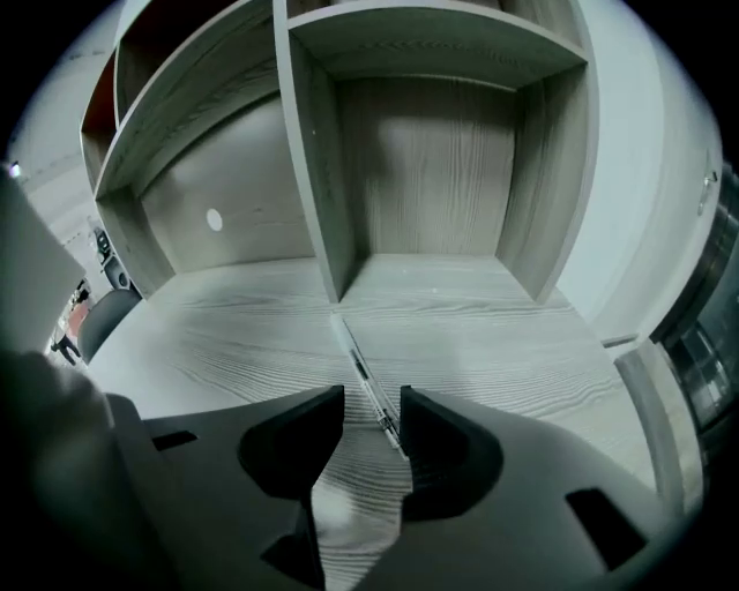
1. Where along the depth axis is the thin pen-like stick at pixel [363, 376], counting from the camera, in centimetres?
12.4 cm
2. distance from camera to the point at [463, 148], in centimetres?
17.3 cm
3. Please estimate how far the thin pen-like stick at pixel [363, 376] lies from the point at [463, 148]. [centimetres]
29.5 cm
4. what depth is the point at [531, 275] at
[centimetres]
17.1 cm
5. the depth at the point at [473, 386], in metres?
0.108 m
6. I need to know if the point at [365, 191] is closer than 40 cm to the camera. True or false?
true
